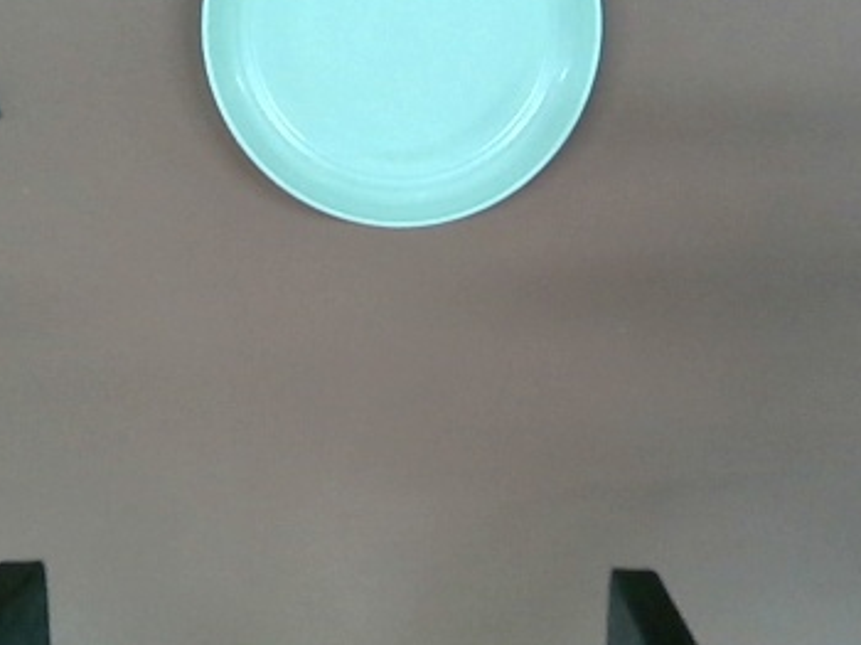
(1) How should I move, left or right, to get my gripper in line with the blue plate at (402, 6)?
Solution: right
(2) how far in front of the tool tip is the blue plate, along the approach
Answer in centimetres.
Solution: 34.2
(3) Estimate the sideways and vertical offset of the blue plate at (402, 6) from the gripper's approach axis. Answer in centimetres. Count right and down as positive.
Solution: [1.5, -14.2]
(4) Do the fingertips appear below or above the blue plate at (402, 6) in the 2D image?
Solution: below
